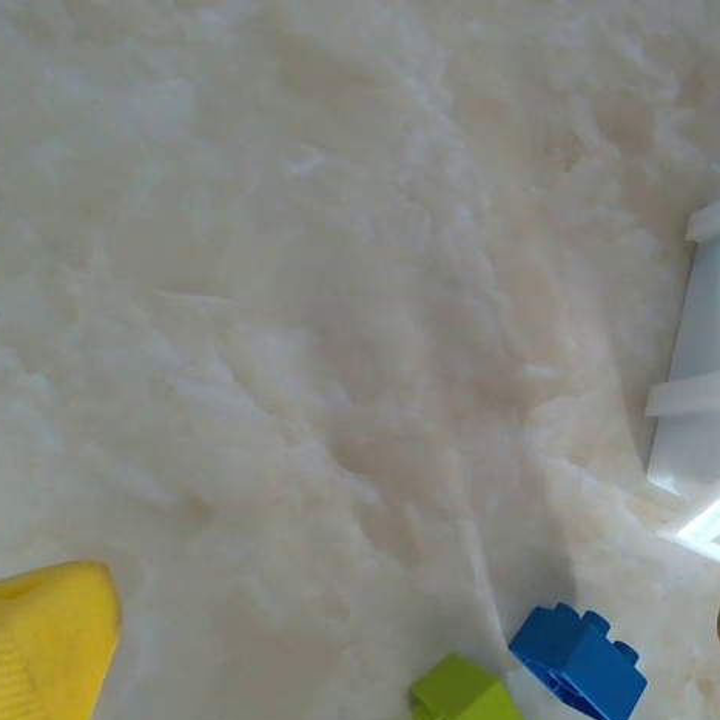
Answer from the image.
Once the picture is given a quarter turn to the left, is the blue lego at column 589, row 671 positioned higher or lower than the lime green lego at column 460, row 700?
Answer:
higher
If a cloth were dragged sideways across the view toward the right, which would be the final one it met, the blue lego at column 589, row 671 or the lime green lego at column 460, row 700?
Answer:
the blue lego
